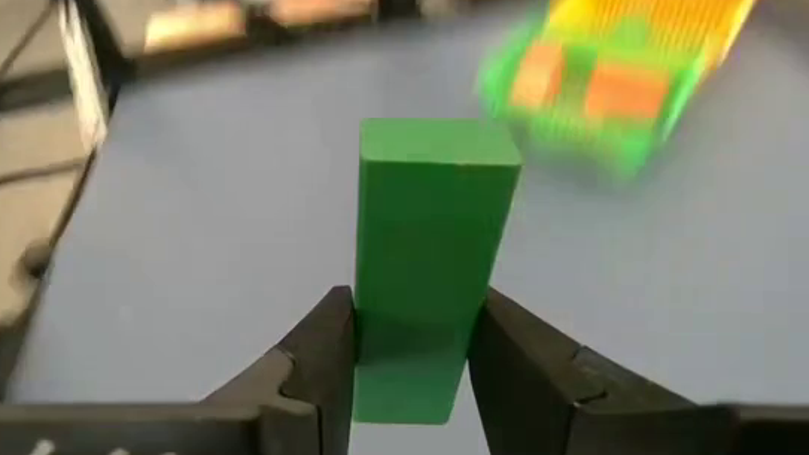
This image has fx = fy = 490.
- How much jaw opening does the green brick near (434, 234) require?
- 0.9 in
